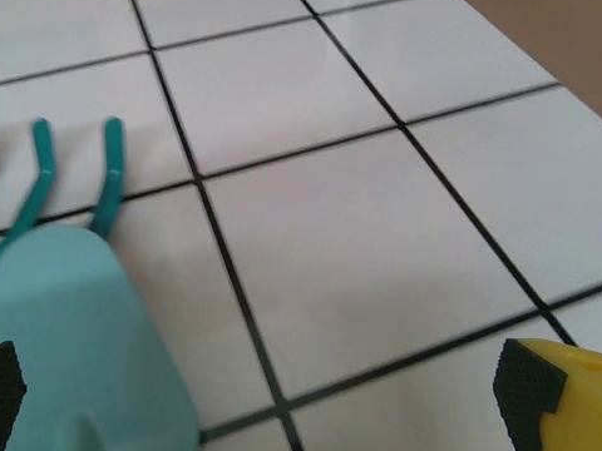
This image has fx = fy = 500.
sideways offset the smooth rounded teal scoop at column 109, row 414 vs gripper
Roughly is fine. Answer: 4 cm to the left.
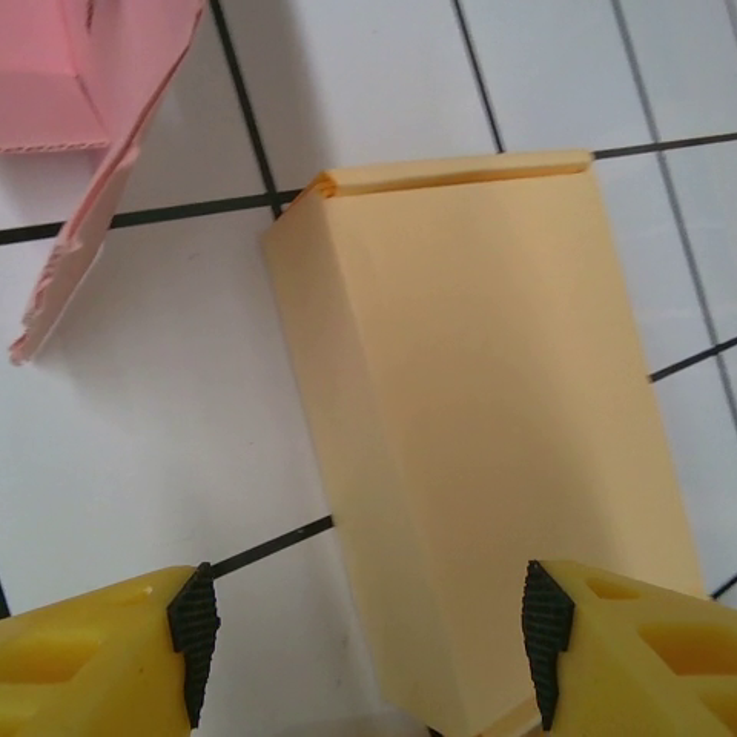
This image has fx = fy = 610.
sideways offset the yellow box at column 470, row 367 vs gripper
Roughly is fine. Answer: 3 cm to the right.
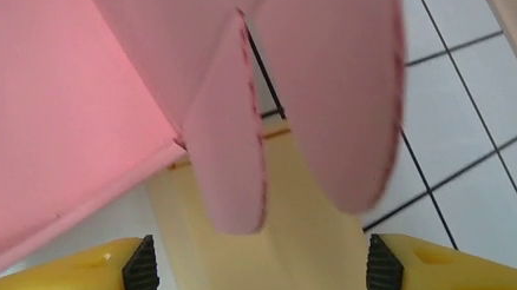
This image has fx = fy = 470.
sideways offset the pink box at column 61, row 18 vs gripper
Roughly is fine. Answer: 9 cm to the left.
